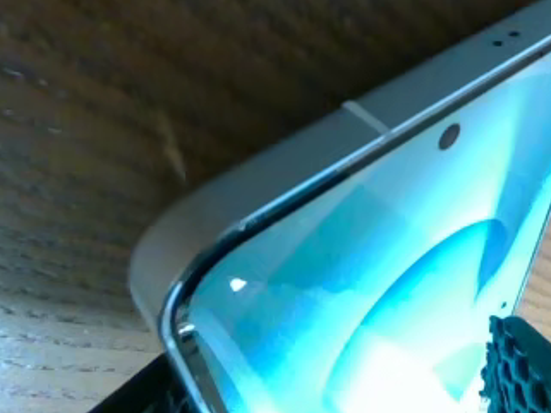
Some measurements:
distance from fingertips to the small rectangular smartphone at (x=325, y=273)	0.027 m
